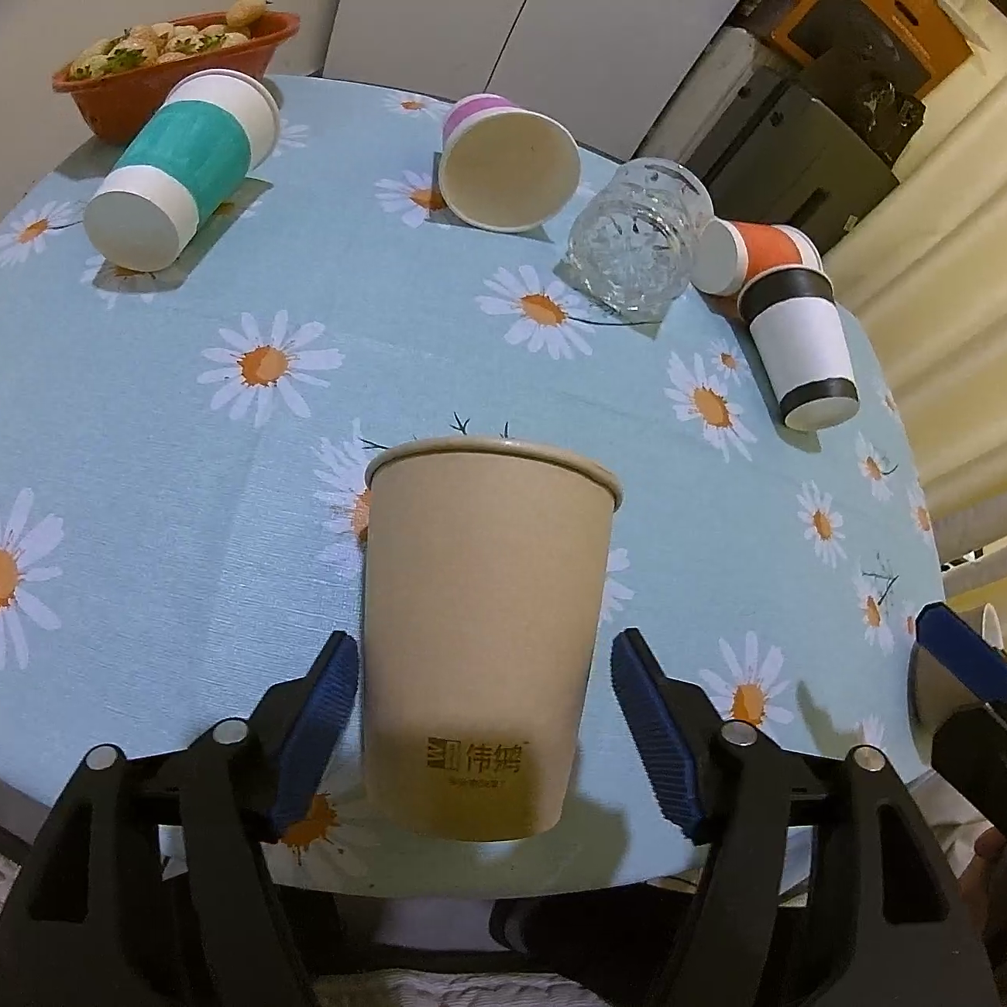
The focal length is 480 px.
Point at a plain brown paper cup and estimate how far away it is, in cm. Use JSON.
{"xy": [487, 547], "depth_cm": 9.6}
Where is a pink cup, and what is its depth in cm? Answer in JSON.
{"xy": [509, 169], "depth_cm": 19.9}
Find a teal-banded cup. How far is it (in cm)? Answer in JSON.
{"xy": [152, 225], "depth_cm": 13.0}
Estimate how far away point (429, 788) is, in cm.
9.0
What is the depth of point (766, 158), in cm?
69.2
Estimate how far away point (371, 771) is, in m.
0.101
